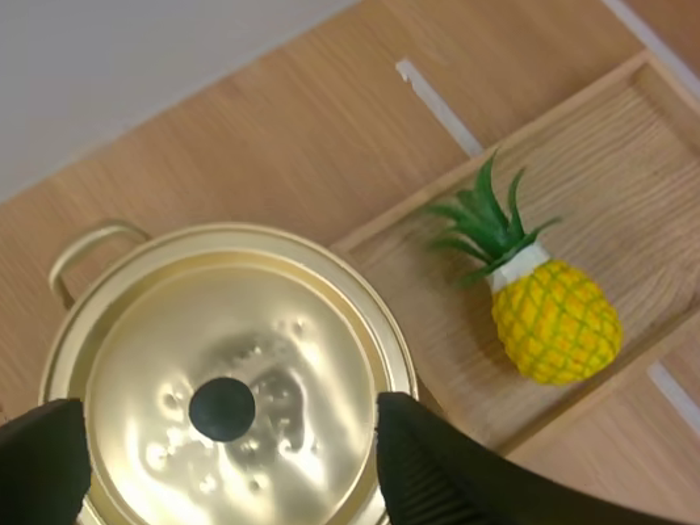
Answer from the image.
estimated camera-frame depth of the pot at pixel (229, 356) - 23.8 centimetres
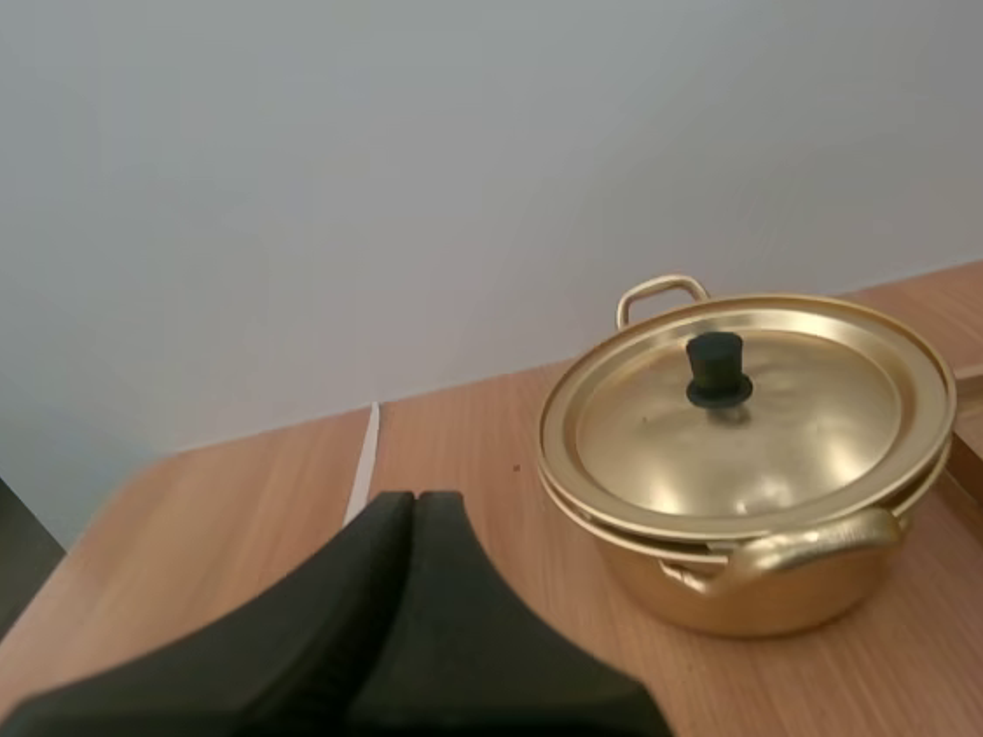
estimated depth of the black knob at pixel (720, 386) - 28.7 centimetres
